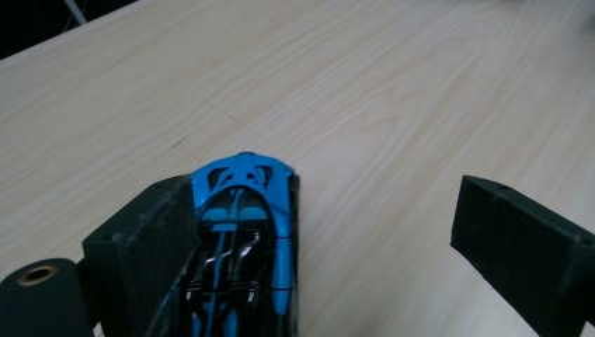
nearer item, the bench at x=392, y=90 vs the blue toy car at x=242, y=238: the blue toy car
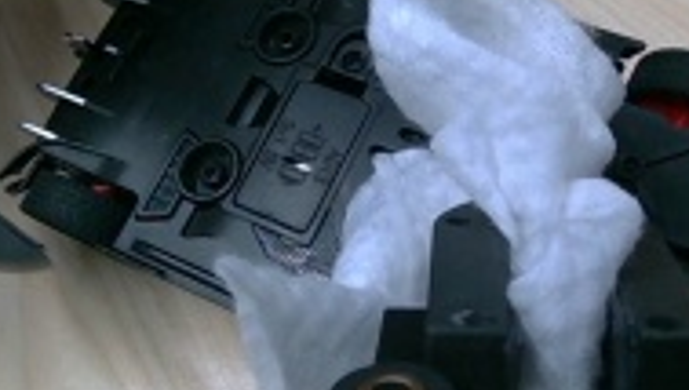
nearer item, pixel x=195, y=49 vs pixel x=563, y=289: pixel x=563, y=289
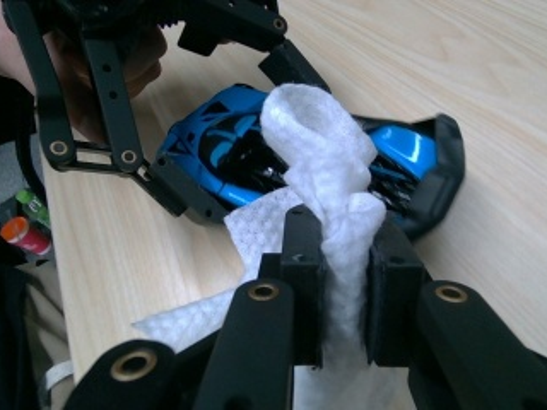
nearer item, pixel x=55, y=347 vs pixel x=323, y=217: pixel x=323, y=217
